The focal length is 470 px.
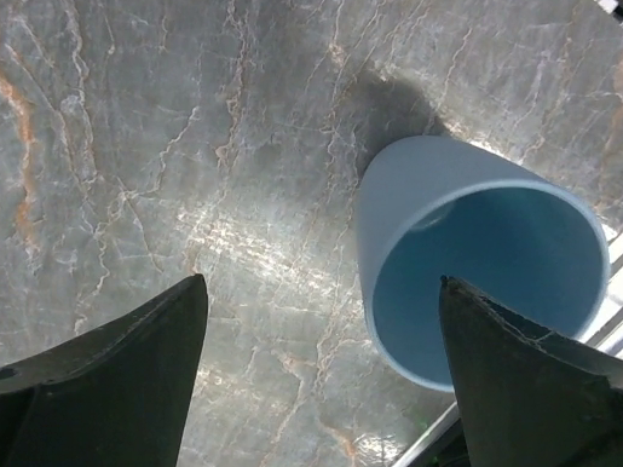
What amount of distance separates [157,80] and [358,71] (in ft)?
0.299

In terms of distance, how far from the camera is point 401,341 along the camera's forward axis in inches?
6.51

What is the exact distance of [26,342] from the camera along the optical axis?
0.896ft

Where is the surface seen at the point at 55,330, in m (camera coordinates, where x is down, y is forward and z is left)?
(0.055, 0.270, 0.145)

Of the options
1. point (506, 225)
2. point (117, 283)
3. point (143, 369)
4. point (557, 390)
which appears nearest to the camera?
point (557, 390)

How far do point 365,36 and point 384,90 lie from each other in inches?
0.98

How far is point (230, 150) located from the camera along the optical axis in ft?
0.756

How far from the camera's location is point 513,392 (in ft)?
0.297

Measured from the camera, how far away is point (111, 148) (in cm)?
22.8

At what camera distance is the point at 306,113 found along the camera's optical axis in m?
0.224

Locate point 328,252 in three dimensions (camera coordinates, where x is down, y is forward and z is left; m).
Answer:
(0.010, 0.255, -0.009)

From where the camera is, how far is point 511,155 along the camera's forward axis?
0.236 metres

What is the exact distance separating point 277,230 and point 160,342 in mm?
145

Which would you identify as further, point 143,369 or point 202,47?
point 202,47

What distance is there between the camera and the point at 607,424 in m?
0.060

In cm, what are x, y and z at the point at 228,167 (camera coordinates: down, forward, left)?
(-3.2, 23.4, 4.1)

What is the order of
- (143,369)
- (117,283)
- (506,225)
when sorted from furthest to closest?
1. (117,283)
2. (506,225)
3. (143,369)

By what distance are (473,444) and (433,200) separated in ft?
0.213

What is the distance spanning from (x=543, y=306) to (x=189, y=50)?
0.180 meters

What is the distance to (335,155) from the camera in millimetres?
233

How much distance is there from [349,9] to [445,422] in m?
0.261

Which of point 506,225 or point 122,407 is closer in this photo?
point 122,407

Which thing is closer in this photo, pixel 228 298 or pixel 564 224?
pixel 564 224
